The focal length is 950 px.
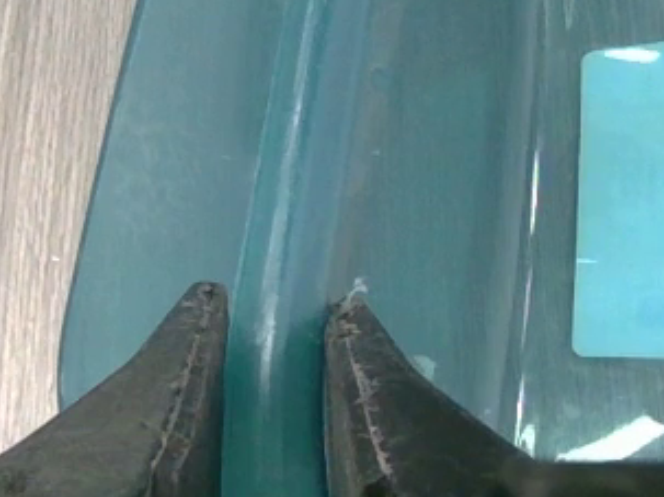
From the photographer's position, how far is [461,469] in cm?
8.2

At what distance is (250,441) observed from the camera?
0.410 feet

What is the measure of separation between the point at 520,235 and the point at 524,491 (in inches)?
13.13

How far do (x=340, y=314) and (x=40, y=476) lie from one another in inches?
2.39

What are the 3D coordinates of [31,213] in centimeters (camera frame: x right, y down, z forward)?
(-10.7, -1.3, 33.4)

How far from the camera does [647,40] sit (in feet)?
1.27

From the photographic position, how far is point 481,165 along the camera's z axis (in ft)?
1.15

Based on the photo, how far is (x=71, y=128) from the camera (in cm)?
34.5

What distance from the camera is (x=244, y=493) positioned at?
124mm

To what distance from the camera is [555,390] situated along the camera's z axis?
0.35 m

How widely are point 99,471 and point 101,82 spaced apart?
292mm

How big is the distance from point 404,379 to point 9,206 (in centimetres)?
26.0

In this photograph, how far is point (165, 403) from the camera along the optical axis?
9.8 centimetres

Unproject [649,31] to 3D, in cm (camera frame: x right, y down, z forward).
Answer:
(13.0, -8.9, 38.9)

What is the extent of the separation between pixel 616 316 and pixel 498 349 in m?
0.05

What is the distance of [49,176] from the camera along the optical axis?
13.34 inches

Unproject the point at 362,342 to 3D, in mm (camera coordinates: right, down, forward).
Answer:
(4, 12, 119)
